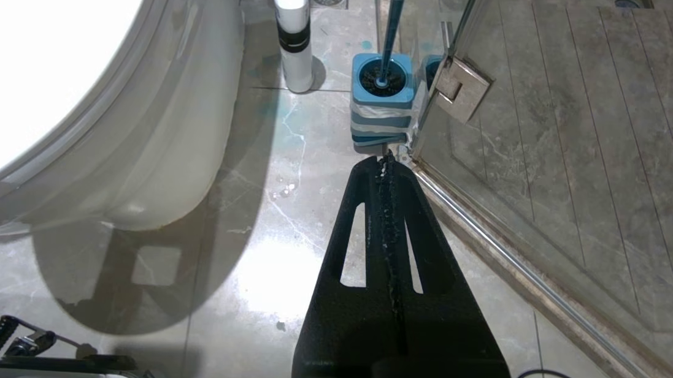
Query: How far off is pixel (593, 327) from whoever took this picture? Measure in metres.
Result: 0.571
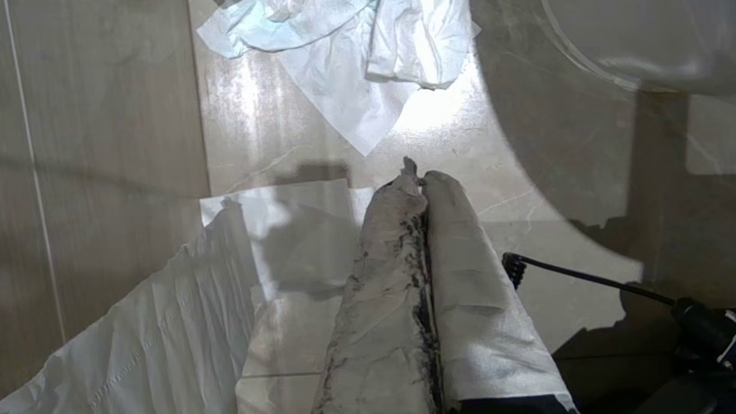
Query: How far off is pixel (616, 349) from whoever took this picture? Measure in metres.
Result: 0.626
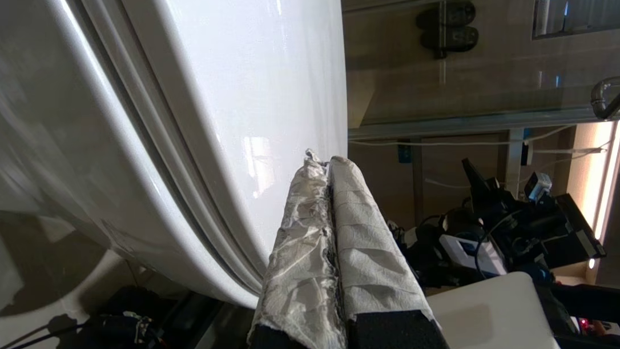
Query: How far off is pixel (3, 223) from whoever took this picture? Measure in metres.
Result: 0.484
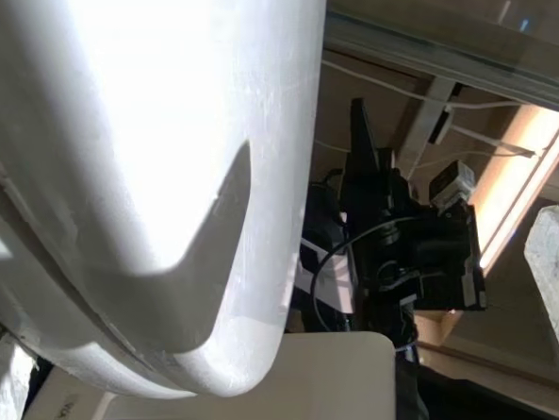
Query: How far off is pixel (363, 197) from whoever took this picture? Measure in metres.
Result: 0.632
